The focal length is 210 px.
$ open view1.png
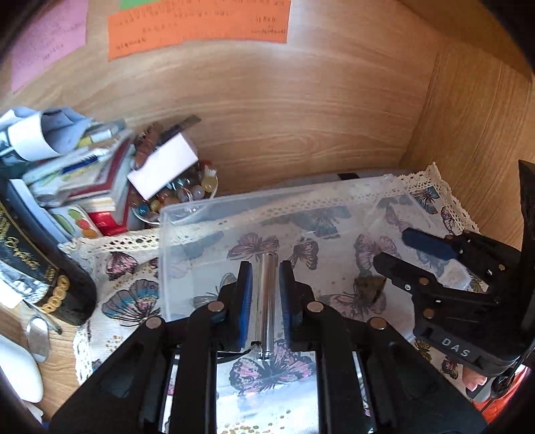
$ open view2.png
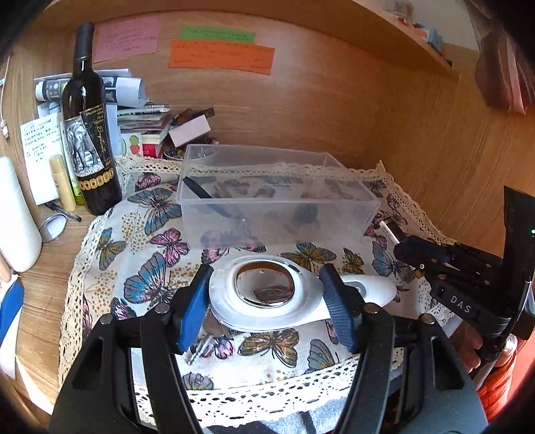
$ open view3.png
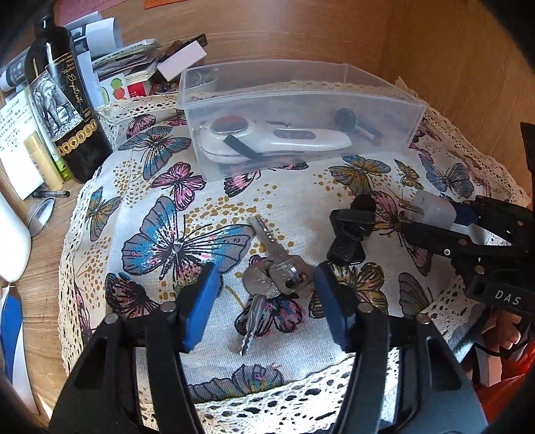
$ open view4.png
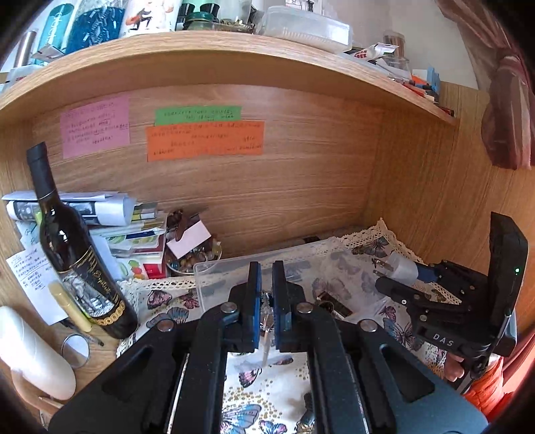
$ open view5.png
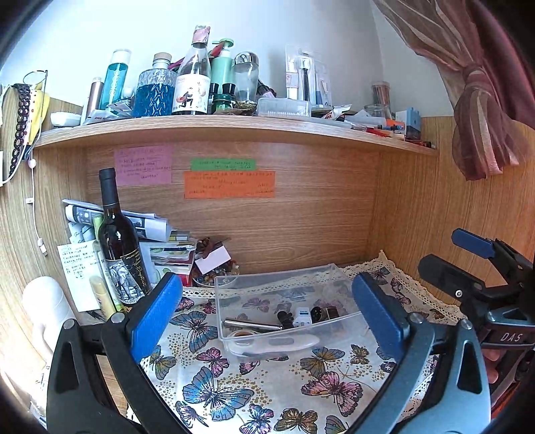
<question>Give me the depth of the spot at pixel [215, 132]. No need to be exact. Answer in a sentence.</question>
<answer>Its depth is about 28 centimeters.</answer>
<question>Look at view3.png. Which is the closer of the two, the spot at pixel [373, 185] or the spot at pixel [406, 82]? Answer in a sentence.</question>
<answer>That would be the spot at pixel [373, 185].</answer>
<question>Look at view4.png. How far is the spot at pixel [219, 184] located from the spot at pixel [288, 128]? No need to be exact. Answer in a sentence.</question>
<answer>My estimate is 17 centimeters.</answer>
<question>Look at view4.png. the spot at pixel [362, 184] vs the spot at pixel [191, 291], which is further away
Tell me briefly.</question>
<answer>The spot at pixel [362, 184].</answer>
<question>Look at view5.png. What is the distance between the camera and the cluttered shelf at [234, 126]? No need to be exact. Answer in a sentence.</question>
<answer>It's 22 centimeters away.</answer>
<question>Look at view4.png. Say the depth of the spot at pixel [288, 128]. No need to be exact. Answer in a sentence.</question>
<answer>The camera is 37 centimeters from the spot at pixel [288, 128].</answer>
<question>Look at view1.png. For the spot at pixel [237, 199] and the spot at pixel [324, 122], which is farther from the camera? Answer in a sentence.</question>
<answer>The spot at pixel [324, 122] is the more distant one.</answer>
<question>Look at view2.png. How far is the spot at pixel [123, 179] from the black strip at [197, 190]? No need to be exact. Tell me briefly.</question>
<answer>roughly 19 centimeters</answer>
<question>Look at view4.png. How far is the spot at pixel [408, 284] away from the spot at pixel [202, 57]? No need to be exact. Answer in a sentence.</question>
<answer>It comes to 27 centimeters.</answer>
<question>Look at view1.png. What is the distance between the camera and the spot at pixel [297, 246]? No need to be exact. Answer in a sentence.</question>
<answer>It's roughly 23 centimeters from the lens.</answer>
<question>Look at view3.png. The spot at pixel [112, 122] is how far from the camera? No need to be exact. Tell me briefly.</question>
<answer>Close to 20 centimeters.</answer>
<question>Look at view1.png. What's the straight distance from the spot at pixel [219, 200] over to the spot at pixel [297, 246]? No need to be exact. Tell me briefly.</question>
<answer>Roughly 11 centimeters.</answer>
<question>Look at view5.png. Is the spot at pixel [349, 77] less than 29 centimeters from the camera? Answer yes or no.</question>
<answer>No.</answer>
